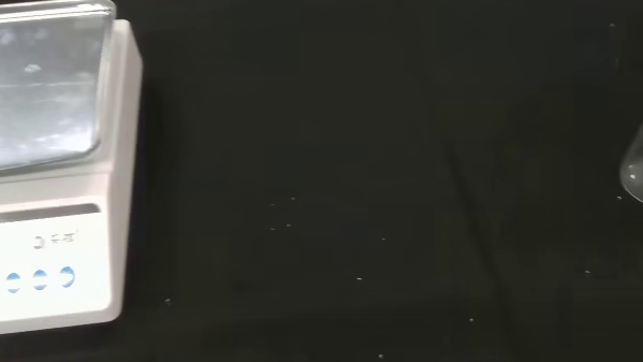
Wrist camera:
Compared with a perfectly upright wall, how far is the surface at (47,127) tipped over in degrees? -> 88 degrees
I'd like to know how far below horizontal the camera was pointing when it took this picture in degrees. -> 55 degrees
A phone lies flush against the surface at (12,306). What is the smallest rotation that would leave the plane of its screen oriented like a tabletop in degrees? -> 26 degrees
